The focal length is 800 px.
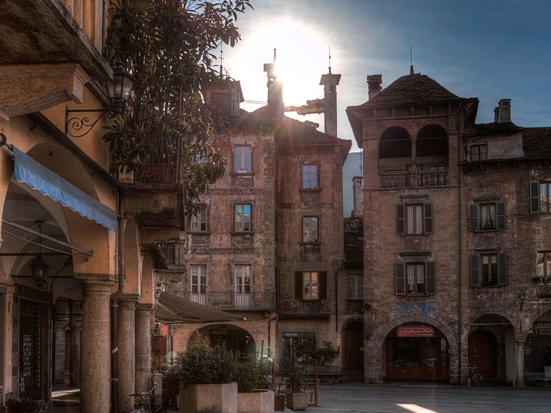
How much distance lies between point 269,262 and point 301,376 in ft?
59.1

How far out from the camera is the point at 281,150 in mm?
39462

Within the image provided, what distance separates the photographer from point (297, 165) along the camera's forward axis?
1561 inches

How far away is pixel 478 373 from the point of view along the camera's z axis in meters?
36.7

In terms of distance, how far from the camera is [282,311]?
127 ft

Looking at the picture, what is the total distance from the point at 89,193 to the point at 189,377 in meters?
3.37

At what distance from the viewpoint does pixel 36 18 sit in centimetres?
579

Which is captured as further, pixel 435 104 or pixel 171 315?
pixel 435 104

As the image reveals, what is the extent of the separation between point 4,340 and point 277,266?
23.8 metres

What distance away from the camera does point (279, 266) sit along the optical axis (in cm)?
3912

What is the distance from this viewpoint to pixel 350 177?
6110cm

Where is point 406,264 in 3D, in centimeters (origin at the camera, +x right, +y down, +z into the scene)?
(607, 267, 3734)

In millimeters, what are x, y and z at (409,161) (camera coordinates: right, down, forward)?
(6743, -2288, 40366)

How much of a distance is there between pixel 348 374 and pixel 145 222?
90.7ft

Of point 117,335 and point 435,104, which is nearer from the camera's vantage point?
point 117,335

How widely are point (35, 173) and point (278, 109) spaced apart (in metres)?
33.6

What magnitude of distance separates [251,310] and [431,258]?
867 cm

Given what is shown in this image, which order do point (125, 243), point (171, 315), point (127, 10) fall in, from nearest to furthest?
point (127, 10) < point (125, 243) < point (171, 315)

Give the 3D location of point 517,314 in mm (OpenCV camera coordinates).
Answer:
(10777, 4803, 36044)

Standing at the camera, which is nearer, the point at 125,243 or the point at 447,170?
the point at 125,243

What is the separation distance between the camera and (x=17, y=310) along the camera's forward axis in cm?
1679

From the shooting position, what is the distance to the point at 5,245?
1529 centimetres

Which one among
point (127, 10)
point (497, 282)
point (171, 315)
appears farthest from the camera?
point (497, 282)
